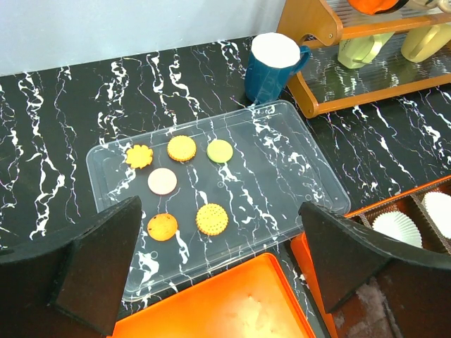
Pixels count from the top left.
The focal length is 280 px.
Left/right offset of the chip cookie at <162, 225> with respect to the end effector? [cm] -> left: 9
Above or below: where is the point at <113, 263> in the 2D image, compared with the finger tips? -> below
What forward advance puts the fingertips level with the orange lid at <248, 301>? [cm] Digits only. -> 3
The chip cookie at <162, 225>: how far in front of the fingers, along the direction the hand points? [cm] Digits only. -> 12
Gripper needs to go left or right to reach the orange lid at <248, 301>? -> right
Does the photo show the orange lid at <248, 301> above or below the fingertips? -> below
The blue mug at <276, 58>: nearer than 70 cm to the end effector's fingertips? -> yes
